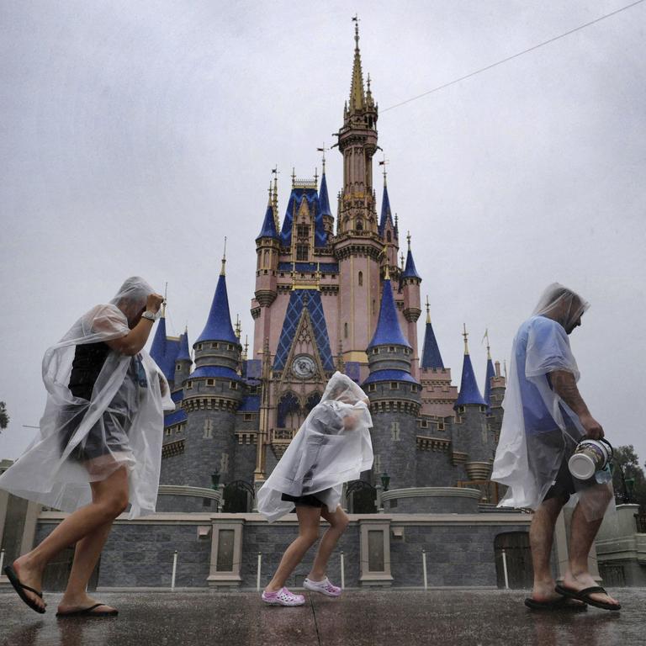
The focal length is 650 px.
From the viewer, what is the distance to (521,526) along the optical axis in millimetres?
18938

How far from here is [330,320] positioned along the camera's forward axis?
150ft

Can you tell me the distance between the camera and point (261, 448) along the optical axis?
118 feet

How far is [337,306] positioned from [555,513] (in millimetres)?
42149

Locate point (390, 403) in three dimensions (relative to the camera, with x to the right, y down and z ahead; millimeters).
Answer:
(3858, 4577, 37094)

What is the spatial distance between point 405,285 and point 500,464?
47.2m

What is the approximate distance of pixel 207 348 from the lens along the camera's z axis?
1527 inches

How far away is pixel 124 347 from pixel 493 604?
2.91 meters

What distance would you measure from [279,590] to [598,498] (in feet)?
7.26

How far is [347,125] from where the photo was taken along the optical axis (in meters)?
51.6

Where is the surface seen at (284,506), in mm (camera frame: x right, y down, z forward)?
(-315, 1512, 5355)

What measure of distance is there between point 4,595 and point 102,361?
13.7ft

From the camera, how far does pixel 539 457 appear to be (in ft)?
13.8

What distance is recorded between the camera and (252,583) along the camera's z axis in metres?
17.8

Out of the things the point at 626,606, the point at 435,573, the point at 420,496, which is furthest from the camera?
the point at 420,496

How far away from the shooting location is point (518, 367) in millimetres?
4543

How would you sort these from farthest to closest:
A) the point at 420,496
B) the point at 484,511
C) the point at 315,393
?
the point at 315,393, the point at 484,511, the point at 420,496

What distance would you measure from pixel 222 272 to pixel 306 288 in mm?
6488

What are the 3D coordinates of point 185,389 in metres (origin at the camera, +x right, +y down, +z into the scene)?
(-7.99, 3.89, 37.84)

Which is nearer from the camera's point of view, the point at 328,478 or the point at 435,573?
the point at 328,478

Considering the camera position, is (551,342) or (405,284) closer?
(551,342)

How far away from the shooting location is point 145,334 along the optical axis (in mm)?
3957

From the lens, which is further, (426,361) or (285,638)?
(426,361)
